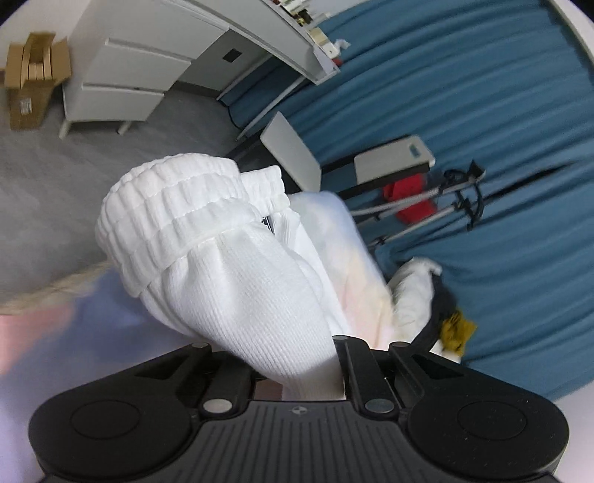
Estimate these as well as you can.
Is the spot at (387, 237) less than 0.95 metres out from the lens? No.
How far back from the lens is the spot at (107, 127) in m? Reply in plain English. The distance from the camera to the spot at (107, 127) is 0.89 metres.
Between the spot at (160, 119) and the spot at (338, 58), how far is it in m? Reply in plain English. The spot at (160, 119) lies at a distance from the spot at (338, 58) of about 1.12 metres.
